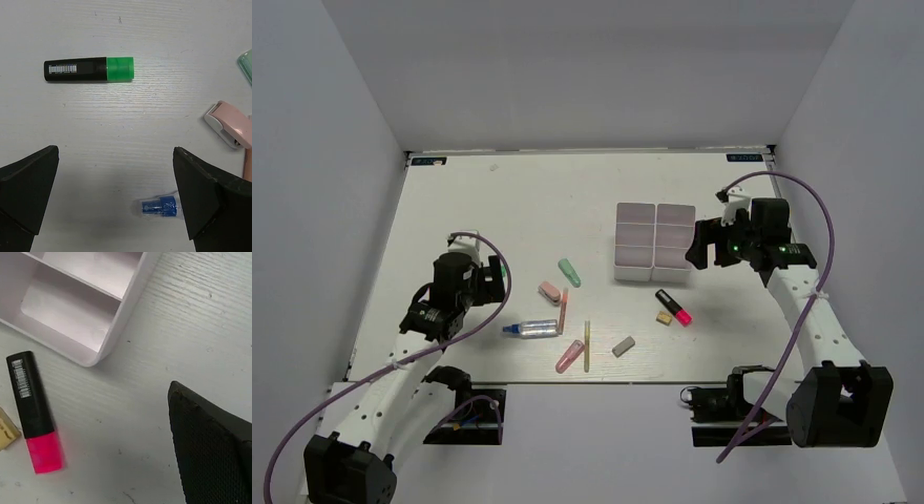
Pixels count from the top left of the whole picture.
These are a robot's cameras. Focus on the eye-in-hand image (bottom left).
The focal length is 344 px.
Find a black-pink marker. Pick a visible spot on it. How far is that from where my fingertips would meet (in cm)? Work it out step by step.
Where the fingertips would meet: at (71, 388), depth ≈ 14.9 cm
Black-pink marker: at (34, 414), depth ≈ 29.0 cm
Forward = object depth − fingertip depth = 29.0 − 14.9 = 14.1 cm
Right of the fingertips ≈ -3.7 cm
Down from the fingertips ≈ 3.8 cm
Straight-line distance = √(forward² + right² + down²) = √(14.1² + (-3.7)² + 3.8²) = 15.1 cm
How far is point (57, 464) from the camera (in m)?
0.292
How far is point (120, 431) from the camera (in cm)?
29.0
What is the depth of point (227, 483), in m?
0.088
